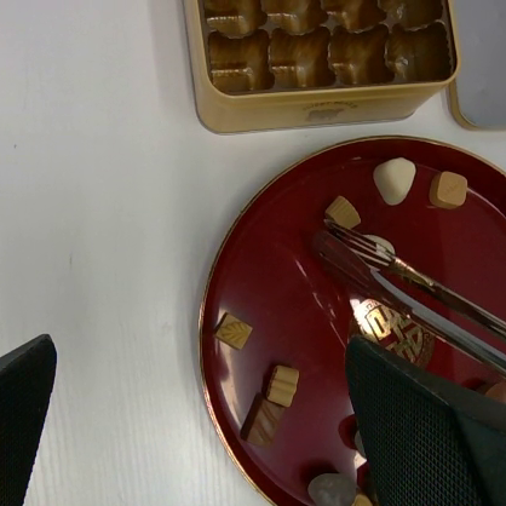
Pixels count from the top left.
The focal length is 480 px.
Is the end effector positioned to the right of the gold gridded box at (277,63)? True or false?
false
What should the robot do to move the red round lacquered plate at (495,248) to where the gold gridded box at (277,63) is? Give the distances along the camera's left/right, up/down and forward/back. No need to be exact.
left by 18cm, up by 14cm, back by 2cm
